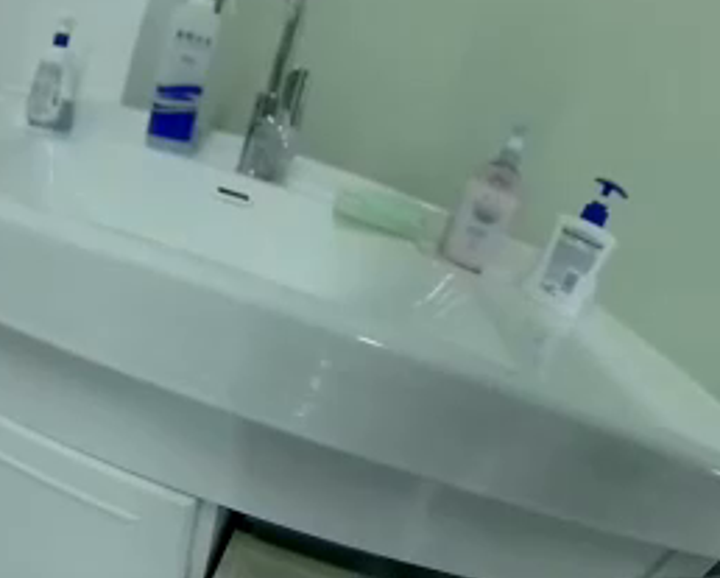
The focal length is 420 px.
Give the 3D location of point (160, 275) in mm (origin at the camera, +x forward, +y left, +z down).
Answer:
(134, 66, -6)

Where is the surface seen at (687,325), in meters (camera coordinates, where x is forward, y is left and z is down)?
(0.813, -0.742, 0.053)

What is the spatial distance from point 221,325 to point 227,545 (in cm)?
23.4

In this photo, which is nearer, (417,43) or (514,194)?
(514,194)

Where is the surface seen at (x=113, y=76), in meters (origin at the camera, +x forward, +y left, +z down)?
(0.590, 0.374, -0.339)

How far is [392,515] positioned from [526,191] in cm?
71.2

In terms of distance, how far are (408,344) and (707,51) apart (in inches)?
38.43

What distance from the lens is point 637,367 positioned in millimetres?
343

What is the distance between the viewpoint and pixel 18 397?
0.199 m

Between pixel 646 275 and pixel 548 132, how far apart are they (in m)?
0.360

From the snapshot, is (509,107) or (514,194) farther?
(509,107)

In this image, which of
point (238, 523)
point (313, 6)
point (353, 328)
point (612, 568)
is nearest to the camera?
point (353, 328)

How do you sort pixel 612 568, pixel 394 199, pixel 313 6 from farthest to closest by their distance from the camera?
pixel 313 6 > pixel 394 199 > pixel 612 568

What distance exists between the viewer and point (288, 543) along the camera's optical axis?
0.902 feet

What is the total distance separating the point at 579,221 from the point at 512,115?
1.158ft

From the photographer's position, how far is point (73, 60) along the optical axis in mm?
538

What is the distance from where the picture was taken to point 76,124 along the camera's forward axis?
0.567 meters

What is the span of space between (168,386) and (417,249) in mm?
402

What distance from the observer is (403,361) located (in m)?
0.135

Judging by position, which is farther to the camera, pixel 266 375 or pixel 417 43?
pixel 417 43

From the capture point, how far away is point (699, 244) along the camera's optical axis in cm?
76.3

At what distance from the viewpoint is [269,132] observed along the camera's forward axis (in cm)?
51.6

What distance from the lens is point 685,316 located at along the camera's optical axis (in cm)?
80.9
